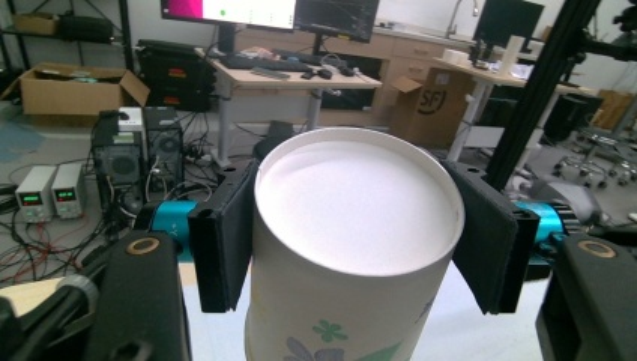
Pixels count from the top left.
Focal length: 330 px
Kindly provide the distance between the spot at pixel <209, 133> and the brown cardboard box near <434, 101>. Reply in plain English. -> As the crow flies, the spot at pixel <209, 133> to the brown cardboard box near <434, 101> is 1.77 meters.
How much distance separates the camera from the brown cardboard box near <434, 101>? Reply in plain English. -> The distance from the camera to the brown cardboard box near <434, 101> is 2.61 meters.
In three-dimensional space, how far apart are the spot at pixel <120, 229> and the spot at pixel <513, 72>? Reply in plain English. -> Taking depth into account, the spot at pixel <120, 229> and the spot at pixel <513, 72> are 2.48 meters apart.
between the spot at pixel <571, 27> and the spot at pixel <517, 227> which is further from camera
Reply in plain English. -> Between the spot at pixel <571, 27> and the spot at pixel <517, 227>, the greater distance from the camera belongs to the spot at pixel <571, 27>.
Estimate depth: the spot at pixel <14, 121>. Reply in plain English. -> In camera coordinates, the spot at pixel <14, 121> has a depth of 2.03 meters.
